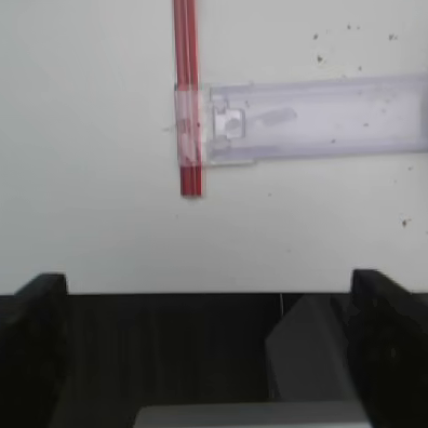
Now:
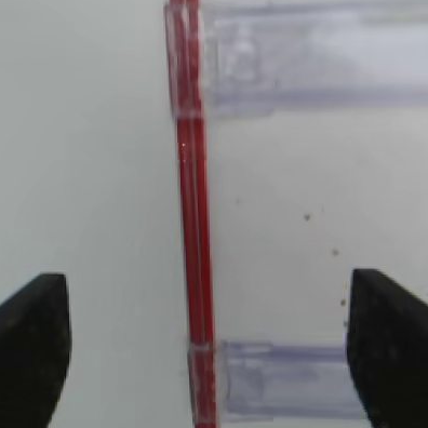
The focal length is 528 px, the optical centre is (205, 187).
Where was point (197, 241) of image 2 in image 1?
out of view
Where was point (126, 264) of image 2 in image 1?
[119, 14]
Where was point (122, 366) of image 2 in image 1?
[111, 129]
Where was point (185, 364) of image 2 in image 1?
[172, 120]
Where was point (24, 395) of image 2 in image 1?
on the gripper
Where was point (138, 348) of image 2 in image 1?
[127, 106]
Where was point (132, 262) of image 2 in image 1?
[124, 11]
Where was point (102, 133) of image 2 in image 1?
out of view
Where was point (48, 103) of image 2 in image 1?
out of view
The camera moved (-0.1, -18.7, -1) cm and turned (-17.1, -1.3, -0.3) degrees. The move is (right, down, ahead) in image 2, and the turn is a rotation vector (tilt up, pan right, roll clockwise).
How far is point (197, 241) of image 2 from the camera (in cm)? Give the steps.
Same point in image 1: out of view, so can't triangulate
Depth by eye ≈ 22.2 cm
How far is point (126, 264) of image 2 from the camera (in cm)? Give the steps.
Same point in image 1: (119, 14)
Lens distortion: small
Without the rotation = (119, 14) rotated by (17.1, 1.3, 0.3) degrees = (120, -185)
Shift in y = -185 - 264 = -449 px
Pixels from centre = -185 - 187 = -372 px
Depth = (focal length × move down - pixels from centre × move ahead) / shift = (528 × (-18.7) - (-372) × (-1)) / (-449) = (-9873.6 - 372) / (-449) = -10245.6 / (-449) = 22.8 cm
